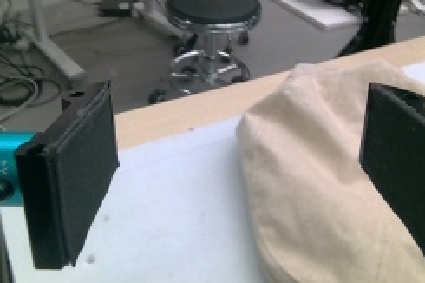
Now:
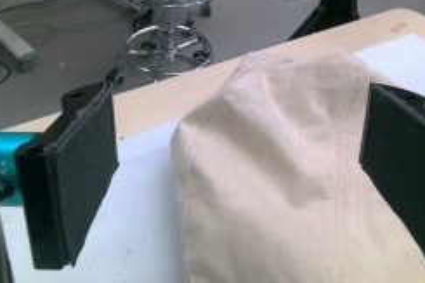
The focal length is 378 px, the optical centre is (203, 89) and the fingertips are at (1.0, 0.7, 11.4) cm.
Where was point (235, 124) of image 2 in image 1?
[292, 115]
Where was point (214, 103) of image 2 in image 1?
[274, 97]
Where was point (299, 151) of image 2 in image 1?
[346, 139]
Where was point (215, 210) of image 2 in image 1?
[279, 177]
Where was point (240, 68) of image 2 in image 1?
[292, 75]
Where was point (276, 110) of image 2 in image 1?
[326, 107]
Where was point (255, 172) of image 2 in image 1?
[310, 154]
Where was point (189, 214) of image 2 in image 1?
[257, 181]
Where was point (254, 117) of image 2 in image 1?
[308, 109]
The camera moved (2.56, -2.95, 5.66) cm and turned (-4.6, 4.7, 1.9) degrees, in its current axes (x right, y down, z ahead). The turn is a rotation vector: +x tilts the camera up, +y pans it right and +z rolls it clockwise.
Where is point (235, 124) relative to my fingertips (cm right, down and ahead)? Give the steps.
Same point in image 1: (292, 115)
Lens distortion: small
Without the rotation = (292, 115) rotated by (4.6, -4.7, -1.9) degrees = (260, 82)
Parallax in y = 82 - 124 = -42 px
Pixels from centre = 82 - 89 = -7 px
Depth = (focal length * move down - pixels from centre * move ahead) / parallax = (378 * (-2.95) - (-7) * 5.66) / (-42) = (-1115.1 - (-39.62)) / (-42) = -1075.48 / (-42) = 25.6 cm
Right of the camera = (x - centre x) * depth / focal length = (235 - 203) * 25.6 / 378 = 2.2 cm
Down from the camera = (y - centre y) * depth / focal length = (124 - 89) * 25.6 / 378 = 2.4 cm
From the fingertips = (right, down, depth) - fingertips = (2.2, 2.4, 25.6) - (1.0, 0.7, 11.4) = (1.2, 1.7, 14.2) cm
Between the fingers? no
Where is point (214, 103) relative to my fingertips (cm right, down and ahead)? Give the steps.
Same point in image 1: (274, 97)
Lens distortion: small
Without the rotation = (274, 97) rotated by (4.6, -4.7, -1.9) degrees = (242, 65)
Parallax in y = 65 - 103 = -38 px
Pixels from centre = 65 - 89 = -24 px
Depth = (focal length * move down - pixels from centre * move ahead) / parallax = (378 * (-2.95) - (-24) * 5.66) / (-38) = (-1115.1 - (-135.84)) / (-38) = -979.26 / (-38) = 25.8 cm
Right of the camera = (x - centre x) * depth / focal length = (214 - 203) * 25.8 / 378 = 0.8 cm
Down from the camera = (y - centre y) * depth / focal length = (103 - 89) * 25.8 / 378 = 1.0 cm
From the fingertips = (right, down, depth) - fingertips = (0.8, 1.0, 25.8) - (1.0, 0.7, 11.4) = (-0.2, 0.3, 14.4) cm
Between the fingers? no
